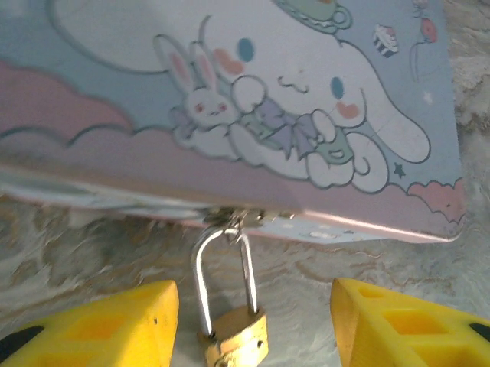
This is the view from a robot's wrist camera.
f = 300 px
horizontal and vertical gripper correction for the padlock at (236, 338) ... Left 0.3 inches; down 1.4 inches.
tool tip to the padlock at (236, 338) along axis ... 0.5 inches.
